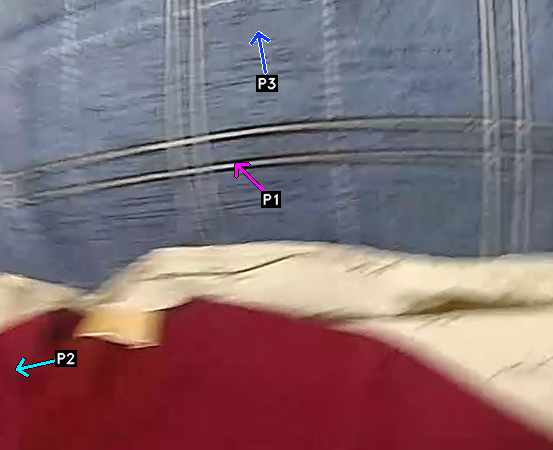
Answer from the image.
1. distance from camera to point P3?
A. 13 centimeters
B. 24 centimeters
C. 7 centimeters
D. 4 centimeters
B.
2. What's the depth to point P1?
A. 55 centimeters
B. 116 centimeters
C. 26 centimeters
C.
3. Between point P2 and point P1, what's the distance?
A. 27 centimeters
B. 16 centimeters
B.
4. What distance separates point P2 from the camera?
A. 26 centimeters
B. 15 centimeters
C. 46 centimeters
A.
